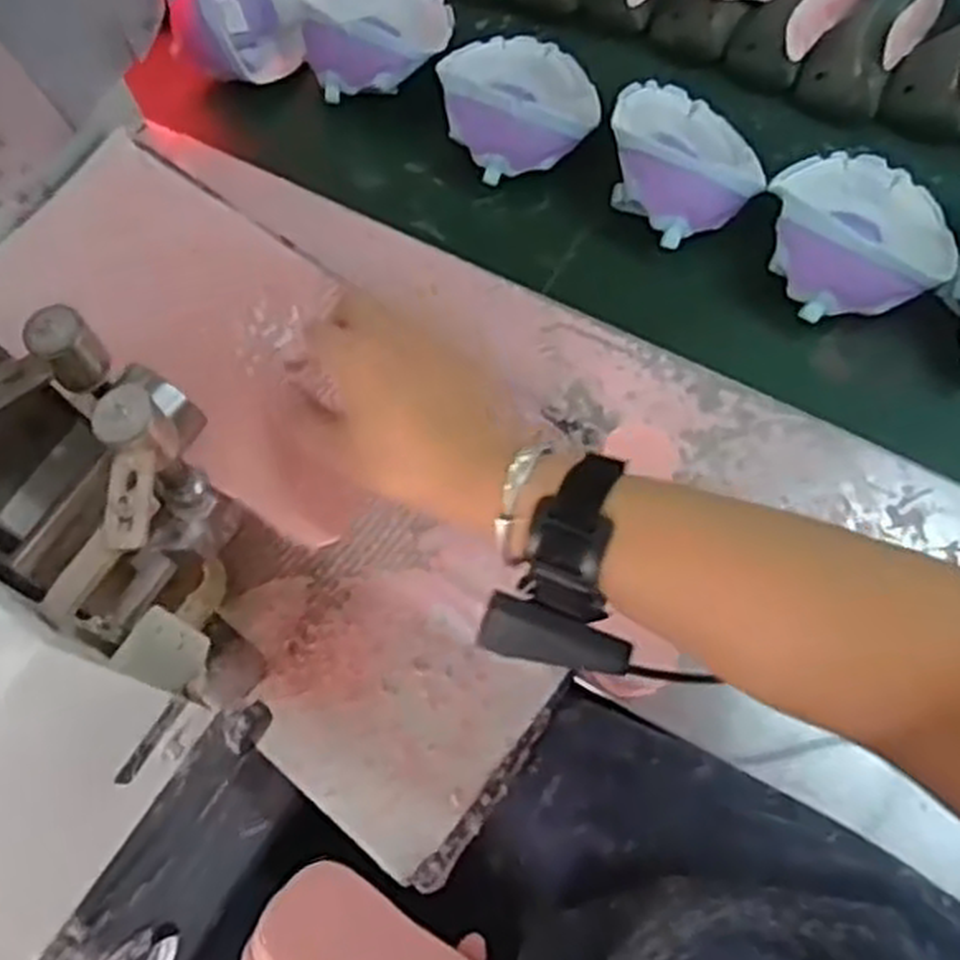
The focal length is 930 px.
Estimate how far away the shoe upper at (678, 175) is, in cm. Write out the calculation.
Opposite edges: (673, 85), (673, 250)
Real span ≈ 13.2 cm
Span in the image = 250 − 85 = 165 px
Depth = focal length × real span / span in the image = 930 × 13.2 / 165 = 74.4 cm
